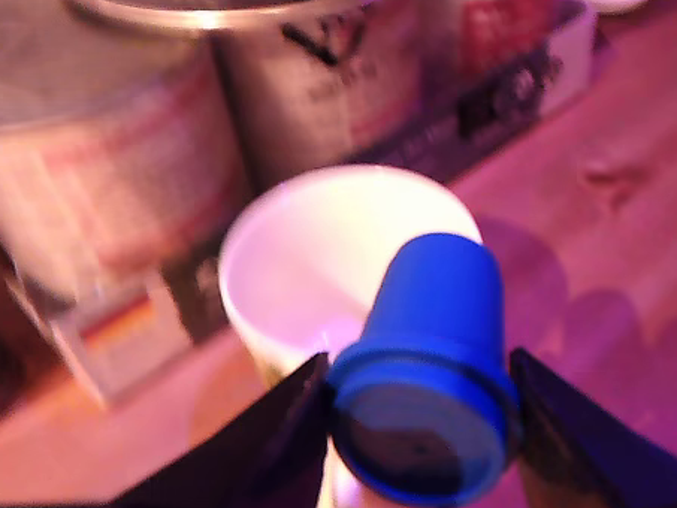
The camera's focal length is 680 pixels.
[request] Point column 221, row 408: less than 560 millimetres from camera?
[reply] yep
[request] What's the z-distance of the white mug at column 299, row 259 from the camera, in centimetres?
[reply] 24.4 centimetres
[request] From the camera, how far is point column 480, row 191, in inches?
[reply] 13.4 inches
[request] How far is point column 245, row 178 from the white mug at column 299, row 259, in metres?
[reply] 0.058 metres
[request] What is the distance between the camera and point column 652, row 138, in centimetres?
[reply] 35.3 centimetres
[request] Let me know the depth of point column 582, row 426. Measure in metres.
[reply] 0.096 metres
